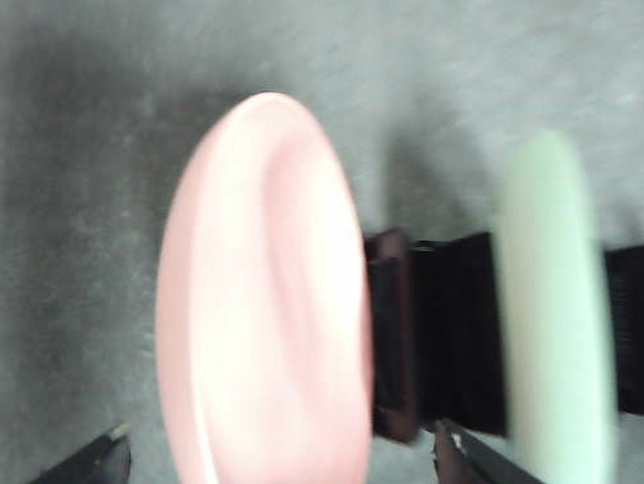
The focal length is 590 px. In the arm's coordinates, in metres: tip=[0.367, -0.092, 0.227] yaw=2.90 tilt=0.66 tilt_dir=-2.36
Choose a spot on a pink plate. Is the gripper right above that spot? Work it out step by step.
Pink plate: at (264, 339)
Spot straight below the gripper: (145, 425)
Error right in the image ≈ 0.041 m
Error up in the image ≈ 0.039 m
Image right, in the arm's axes = (cos(yaw), sin(yaw)) = (cos(2.90), sin(2.90)) = (-0.971, 0.239)
Image up, in the arm's axes = (-sin(yaw), cos(yaw)) = (-0.239, -0.971)
Move = error right · image right + error up · image up = 0.041 · (-0.971, 0.239) + 0.039 · (-0.239, -0.971) = (-0.049, -0.028) m
Goal = tip + move = (0.367, -0.092) + (-0.049, -0.028) = (0.318, -0.120) m
Length of the move = √((-0.049)² + (-0.028)²) = 0.056 m
Lined up (within 0.02 m)? 0.056 ≥ 0.02, so no
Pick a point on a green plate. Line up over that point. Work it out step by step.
Green plate: at (554, 313)
Spot straight below the gripper: (145, 425)
Error right in the image ≈ 0.122 m
Error up in the image ≈ 0.040 m
Image right, in the arm's axes = (cos(yaw), sin(yaw)) = (cos(2.90), sin(2.90)) = (-0.971, 0.239)
Image up, in the arm's axes = (-sin(yaw), cos(yaw)) = (-0.239, -0.971)
Move = error right · image right + error up · image up = 0.122 · (-0.971, 0.239) + 0.040 · (-0.239, -0.971) = (-0.128, -0.010) m
Goal = tip + move = (0.367, -0.092) + (-0.128, -0.010) = (0.239, -0.102) m
Length of the move = √((-0.128)² + (-0.010)²) = 0.128 m
Lined up already (within 0.02 m)? 0.128 ≥ 0.02, so no
